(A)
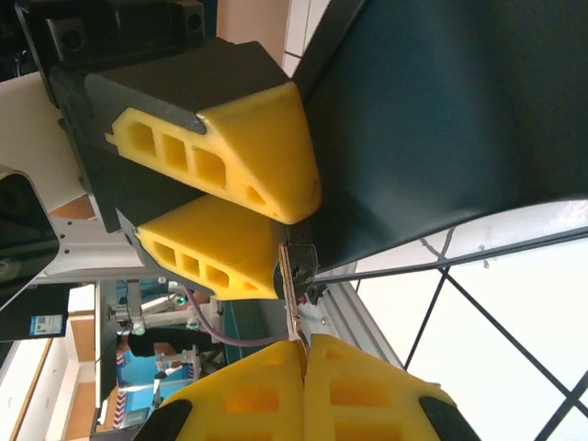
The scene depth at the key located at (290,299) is four inches.
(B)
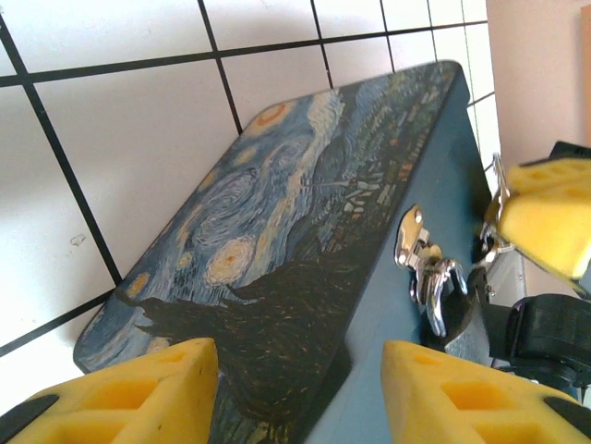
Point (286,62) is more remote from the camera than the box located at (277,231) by five inches.
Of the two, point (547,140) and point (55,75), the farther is point (547,140).
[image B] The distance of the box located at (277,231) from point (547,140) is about twenty-five inches.
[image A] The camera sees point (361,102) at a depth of four inches.
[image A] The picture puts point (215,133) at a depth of four inches.
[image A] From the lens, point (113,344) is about forty inches away.
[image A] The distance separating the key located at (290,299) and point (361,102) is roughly two inches.
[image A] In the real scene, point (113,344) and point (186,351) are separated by one hundred thirteen inches, point to point.
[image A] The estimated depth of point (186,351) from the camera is one hundred forty-four inches.
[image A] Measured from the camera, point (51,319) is thirty-six inches away.
